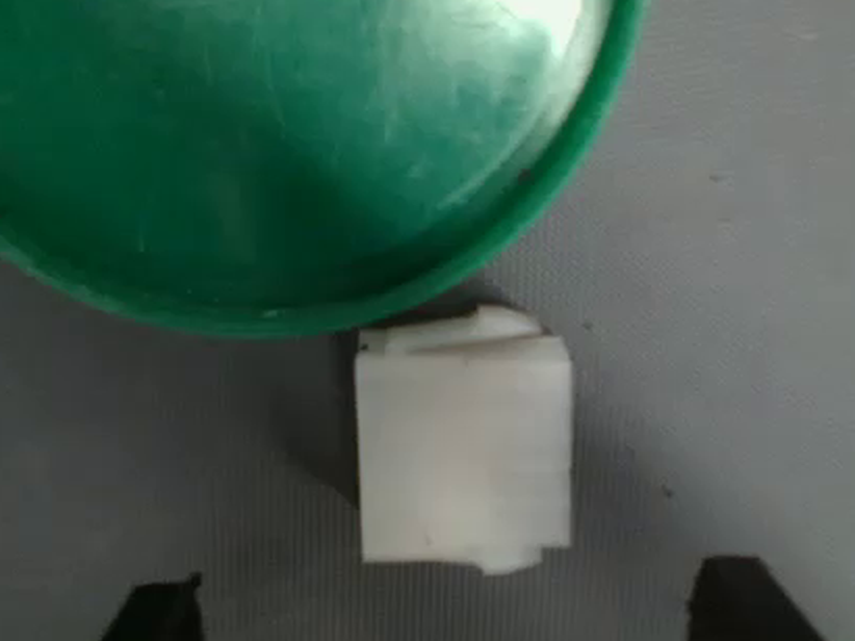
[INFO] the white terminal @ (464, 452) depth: 14 centimeters
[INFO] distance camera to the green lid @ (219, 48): 14 centimeters
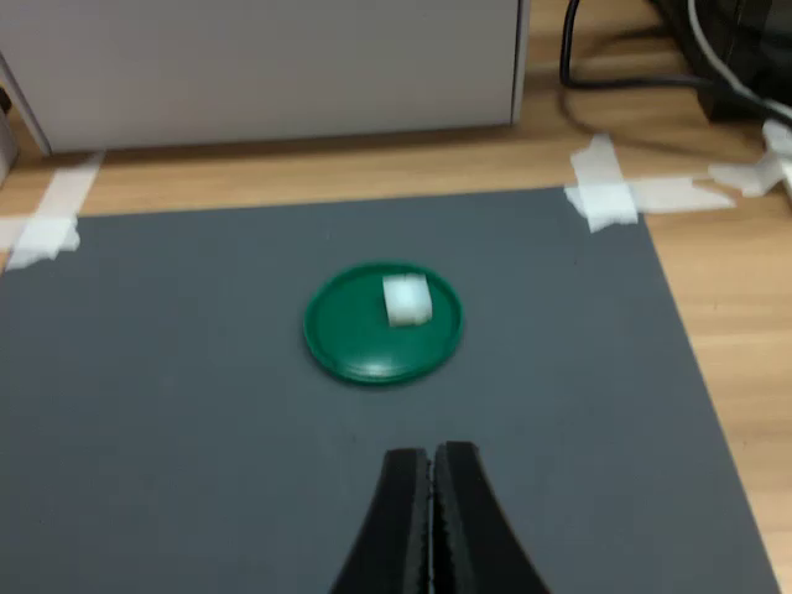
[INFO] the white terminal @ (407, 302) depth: 42 centimeters
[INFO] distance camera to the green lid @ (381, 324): 41 centimeters
